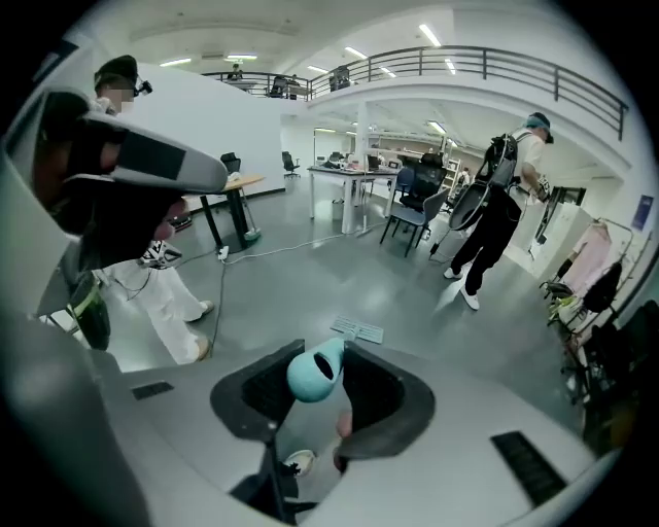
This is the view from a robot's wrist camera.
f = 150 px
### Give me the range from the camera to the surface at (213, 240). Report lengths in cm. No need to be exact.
The camera is 178 centimeters from the surface at (213, 240).

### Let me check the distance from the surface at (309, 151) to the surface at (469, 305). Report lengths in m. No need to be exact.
Around 5.58 meters, point to point.

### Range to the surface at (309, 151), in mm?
Around 4455 millimeters.

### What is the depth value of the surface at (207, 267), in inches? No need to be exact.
Depth: 54 inches.

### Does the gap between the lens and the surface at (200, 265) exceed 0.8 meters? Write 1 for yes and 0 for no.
1

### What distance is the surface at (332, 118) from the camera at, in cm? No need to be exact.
The surface at (332, 118) sits about 383 centimeters away.

